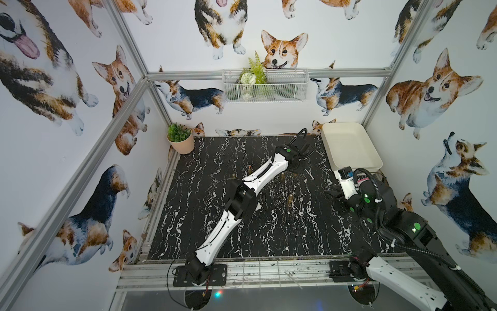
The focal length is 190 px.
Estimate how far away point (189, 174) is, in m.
1.07
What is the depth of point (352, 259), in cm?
67.6
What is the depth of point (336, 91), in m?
1.05
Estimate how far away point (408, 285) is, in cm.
54.4
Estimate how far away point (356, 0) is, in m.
0.75
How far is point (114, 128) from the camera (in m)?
0.69
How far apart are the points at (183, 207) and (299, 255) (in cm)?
57.7
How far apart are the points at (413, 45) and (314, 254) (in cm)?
98.7
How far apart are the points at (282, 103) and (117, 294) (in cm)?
102.1
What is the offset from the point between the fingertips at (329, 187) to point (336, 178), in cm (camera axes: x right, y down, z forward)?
-0.9, -4.5, -8.3
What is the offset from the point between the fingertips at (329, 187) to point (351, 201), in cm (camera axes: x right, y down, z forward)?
2.4, 1.9, -11.7
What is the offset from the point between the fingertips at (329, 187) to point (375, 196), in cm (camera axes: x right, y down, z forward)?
3.6, -1.8, -21.6
